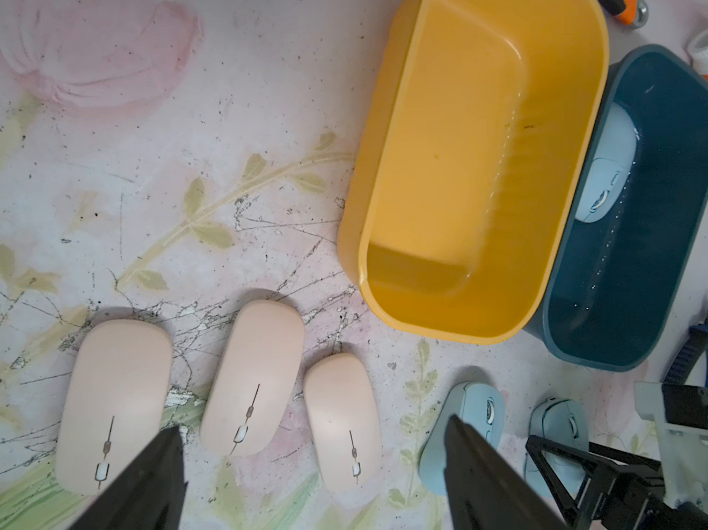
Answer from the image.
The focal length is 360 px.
Seen from the camera, to align the gripper with the blue mouse located at (475, 402), should I move the gripper right or left?
=> right
Which border of the image, right or left, is farther from the yellow bin located at (497, 54)?
=> left
If you push the dark blue bin located at (600, 317) toward the centre of the photo, on which side of it are you, right or left?
=> right
